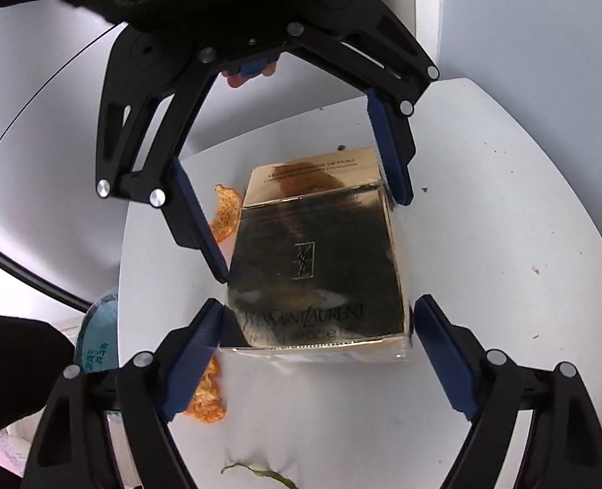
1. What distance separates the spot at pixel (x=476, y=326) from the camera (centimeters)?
11.0 cm.
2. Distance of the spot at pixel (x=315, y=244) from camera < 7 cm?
no
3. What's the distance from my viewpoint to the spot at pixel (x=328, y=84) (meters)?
That's 0.313 m.
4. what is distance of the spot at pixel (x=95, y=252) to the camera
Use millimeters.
Looks like 507 mm.
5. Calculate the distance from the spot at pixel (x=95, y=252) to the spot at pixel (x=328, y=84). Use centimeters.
It comes to 58.1 cm.
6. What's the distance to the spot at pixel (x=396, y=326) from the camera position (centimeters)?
Depth: 9.2 cm.
